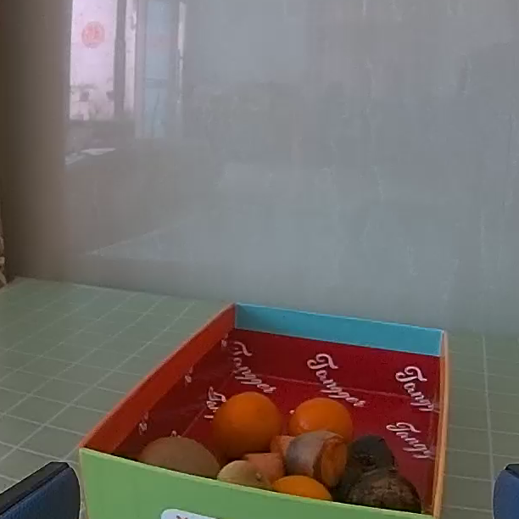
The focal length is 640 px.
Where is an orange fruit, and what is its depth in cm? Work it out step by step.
Location: (248, 421)
Opposite edges: (211, 433), (281, 415)
Apparent size = √((281 - 211)² + (433 - 415)²) = 72 px
True size ≈ 4.3 cm
Depth = focal length · true size / apparent size = 640 · 4.3 / 72 = 38.2 cm
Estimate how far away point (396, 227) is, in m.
0.66
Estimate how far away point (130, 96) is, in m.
0.69
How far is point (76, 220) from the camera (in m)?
0.75
